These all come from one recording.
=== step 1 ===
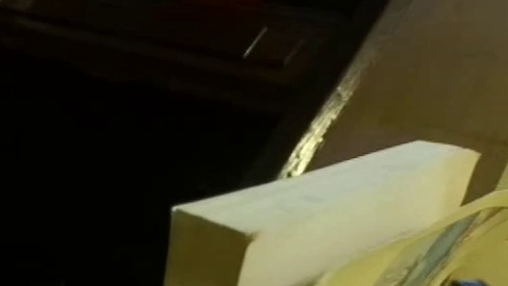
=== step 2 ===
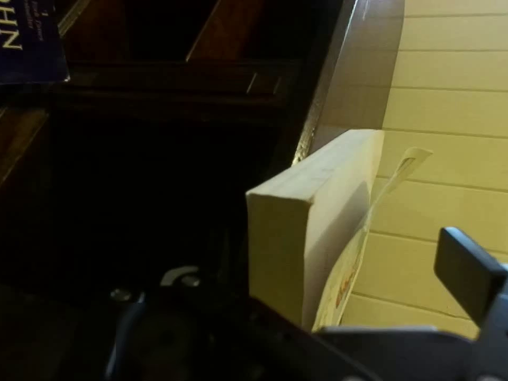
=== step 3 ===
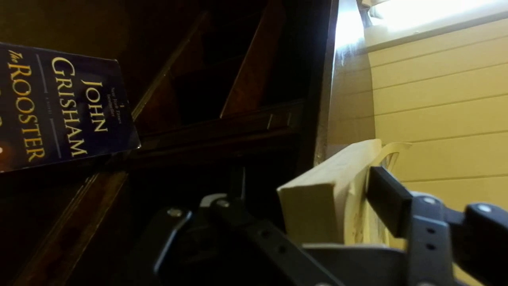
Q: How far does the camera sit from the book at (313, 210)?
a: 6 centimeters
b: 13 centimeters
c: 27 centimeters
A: b: 13 centimeters
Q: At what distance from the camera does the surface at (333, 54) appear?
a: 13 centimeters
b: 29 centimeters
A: b: 29 centimeters
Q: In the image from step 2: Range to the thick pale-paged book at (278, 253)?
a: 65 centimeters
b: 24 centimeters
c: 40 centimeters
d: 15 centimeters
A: d: 15 centimeters
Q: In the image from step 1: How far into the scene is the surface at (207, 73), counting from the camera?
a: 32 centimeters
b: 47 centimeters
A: a: 32 centimeters
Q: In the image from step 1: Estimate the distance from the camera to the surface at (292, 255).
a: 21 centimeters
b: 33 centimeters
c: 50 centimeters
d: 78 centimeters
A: a: 21 centimeters
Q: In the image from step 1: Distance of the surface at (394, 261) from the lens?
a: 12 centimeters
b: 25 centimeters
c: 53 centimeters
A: b: 25 centimeters
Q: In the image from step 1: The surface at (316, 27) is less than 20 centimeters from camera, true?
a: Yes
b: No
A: b: No
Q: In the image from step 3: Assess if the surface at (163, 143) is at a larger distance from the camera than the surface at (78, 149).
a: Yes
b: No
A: a: Yes
